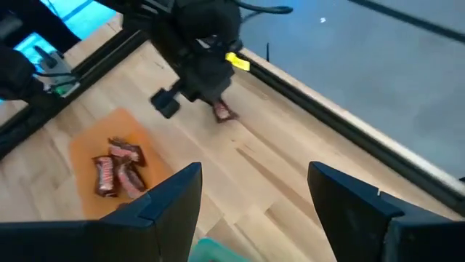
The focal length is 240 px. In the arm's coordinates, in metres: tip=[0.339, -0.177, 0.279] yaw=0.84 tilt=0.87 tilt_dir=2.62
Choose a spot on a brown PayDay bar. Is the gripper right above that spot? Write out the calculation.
Brown PayDay bar: at (121, 149)
Spot straight below the gripper: (287, 231)
Offset right in the picture ≈ -0.296 m
Offset up in the picture ≈ 0.144 m
Picture right, in the arm's axes = (cos(yaw), sin(yaw)) = (cos(0.84), sin(0.84)) = (0.667, 0.745)
Picture up, in the arm's axes = (-sin(yaw), cos(yaw)) = (-0.745, 0.667)
Move = offset right × picture right + offset up × picture up = -0.296 × (0.667, 0.745) + 0.144 × (-0.745, 0.667) = (-0.305, -0.124) m
Goal = tip + move = (0.339, -0.177) + (-0.305, -0.124) = (0.034, -0.301) m
Distance to move = √((-0.305)² + (-0.124)²) = 0.329 m
Lined up (within 0.02 m)? 0.329 ≥ 0.02, so no
